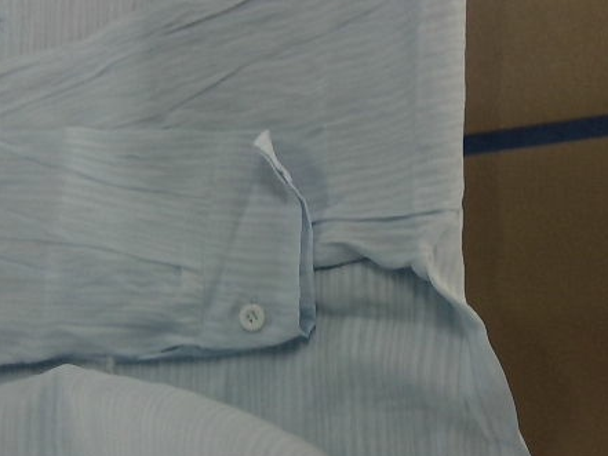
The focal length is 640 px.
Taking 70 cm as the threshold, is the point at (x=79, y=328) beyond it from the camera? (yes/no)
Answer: no
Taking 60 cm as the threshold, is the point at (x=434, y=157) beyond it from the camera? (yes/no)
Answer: no
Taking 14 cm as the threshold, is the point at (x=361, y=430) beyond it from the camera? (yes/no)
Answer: yes
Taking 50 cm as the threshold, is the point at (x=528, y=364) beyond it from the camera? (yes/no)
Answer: no
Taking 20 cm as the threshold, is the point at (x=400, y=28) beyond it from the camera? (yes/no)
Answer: yes
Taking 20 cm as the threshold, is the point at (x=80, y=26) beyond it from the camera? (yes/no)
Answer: yes
